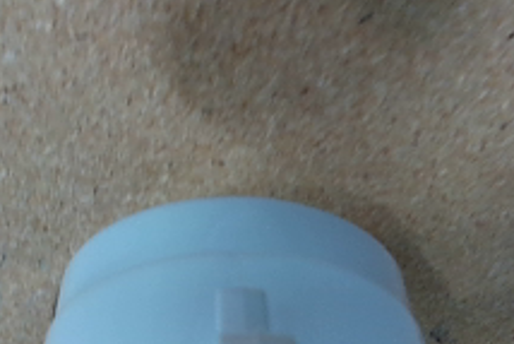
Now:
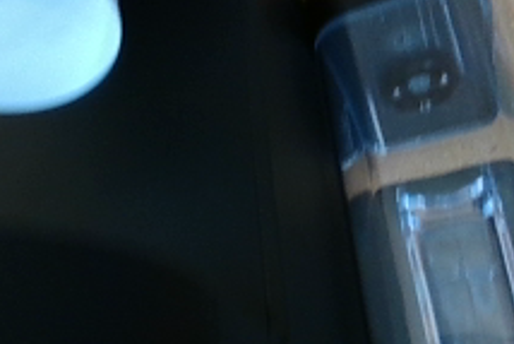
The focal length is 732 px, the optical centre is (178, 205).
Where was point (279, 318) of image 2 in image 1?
out of view
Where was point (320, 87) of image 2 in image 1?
out of view
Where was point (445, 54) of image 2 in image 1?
out of view
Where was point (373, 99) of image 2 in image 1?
out of view
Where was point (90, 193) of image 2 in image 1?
out of view
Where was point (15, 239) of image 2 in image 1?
out of view
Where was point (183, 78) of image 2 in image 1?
out of view
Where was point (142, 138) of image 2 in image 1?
out of view
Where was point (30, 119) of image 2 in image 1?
out of view
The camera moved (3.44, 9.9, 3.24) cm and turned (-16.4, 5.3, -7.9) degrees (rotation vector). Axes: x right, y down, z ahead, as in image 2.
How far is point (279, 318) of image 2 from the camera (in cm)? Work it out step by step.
Match in image 1: out of view, so can't triangulate
Depth by eye ~ 18.6 cm
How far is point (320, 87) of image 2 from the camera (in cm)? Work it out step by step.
Match in image 1: out of view, so can't triangulate
Depth by eye ~ 31.3 cm
